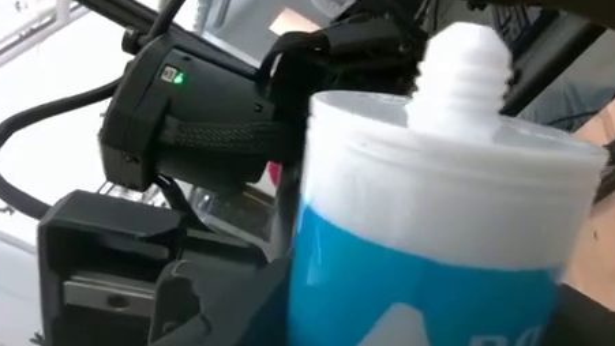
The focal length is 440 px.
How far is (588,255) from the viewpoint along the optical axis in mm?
602

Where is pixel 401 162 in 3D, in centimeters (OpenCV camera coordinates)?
(1.3, -0.1, 6.0)

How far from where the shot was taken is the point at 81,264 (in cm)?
13.9

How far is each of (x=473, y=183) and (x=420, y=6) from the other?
25.6 cm

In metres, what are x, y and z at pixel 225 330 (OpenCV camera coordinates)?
(-0.012, 0.024, 0.068)

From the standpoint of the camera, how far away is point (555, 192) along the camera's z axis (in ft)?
0.193

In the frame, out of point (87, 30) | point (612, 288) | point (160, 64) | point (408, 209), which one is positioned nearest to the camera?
point (408, 209)

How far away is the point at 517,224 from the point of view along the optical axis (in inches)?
2.31

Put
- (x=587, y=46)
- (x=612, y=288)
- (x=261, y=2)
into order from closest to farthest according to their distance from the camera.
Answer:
(x=612, y=288)
(x=587, y=46)
(x=261, y=2)

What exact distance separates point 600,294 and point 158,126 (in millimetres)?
608

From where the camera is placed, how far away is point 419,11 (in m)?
0.279

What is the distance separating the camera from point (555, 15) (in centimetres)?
91.8

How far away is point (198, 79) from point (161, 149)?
34mm

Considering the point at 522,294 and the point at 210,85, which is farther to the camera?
the point at 210,85

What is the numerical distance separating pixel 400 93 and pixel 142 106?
0.122m

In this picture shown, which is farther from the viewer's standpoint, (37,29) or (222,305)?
(37,29)

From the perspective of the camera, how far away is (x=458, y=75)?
61 mm

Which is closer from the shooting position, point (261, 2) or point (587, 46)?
point (587, 46)

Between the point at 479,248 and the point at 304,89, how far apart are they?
0.522 feet

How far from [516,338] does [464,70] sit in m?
0.042

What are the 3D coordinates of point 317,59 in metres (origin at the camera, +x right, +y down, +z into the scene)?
(0.005, -0.052, 0.208)

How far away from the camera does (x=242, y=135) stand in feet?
0.646

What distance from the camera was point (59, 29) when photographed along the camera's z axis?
2.997m
